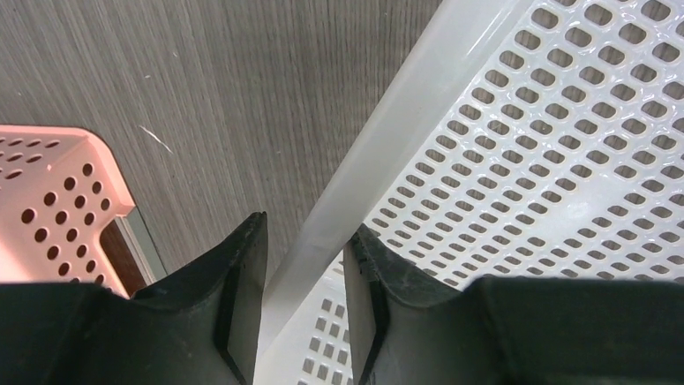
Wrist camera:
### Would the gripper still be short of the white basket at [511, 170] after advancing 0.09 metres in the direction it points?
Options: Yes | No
No

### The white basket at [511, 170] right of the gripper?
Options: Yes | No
Yes

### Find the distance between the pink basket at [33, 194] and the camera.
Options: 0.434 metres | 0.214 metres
0.214 metres

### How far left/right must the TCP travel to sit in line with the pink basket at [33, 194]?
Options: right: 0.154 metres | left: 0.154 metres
left: 0.154 metres

